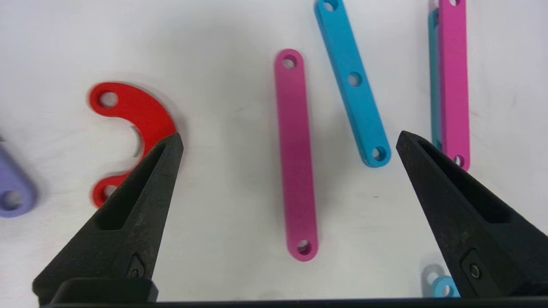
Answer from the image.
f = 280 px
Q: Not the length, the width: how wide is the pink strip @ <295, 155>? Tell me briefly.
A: The estimated width of the pink strip @ <295, 155> is 1.9 cm.
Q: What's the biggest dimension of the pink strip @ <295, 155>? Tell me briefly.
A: The real-world length of the pink strip @ <295, 155> comes to approximately 12.9 cm.
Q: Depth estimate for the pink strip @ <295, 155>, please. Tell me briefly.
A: The pink strip @ <295, 155> is at a depth of 16.6 cm.
